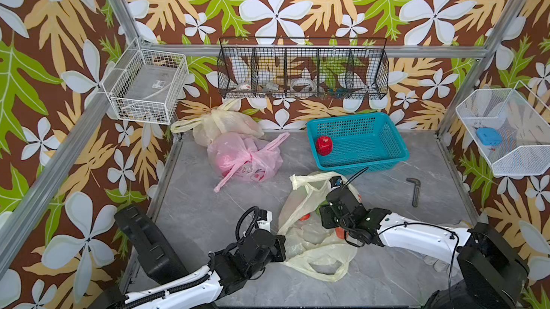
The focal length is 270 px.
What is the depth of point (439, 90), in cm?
110.6
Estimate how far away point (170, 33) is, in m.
0.914
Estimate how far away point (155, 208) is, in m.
1.047
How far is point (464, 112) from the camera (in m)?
1.112
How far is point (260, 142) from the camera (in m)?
1.076
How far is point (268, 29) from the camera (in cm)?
90.7
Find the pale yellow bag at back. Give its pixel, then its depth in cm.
(225, 118), 107.0 cm
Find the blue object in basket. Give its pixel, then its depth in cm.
(489, 136), 84.9 cm
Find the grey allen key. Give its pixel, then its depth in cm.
(417, 182), 105.3 cm
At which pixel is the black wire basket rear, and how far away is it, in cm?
(255, 67), 97.9 cm
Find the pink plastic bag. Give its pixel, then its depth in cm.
(250, 160), 101.1 cm
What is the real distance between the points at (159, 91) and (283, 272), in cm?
67.6
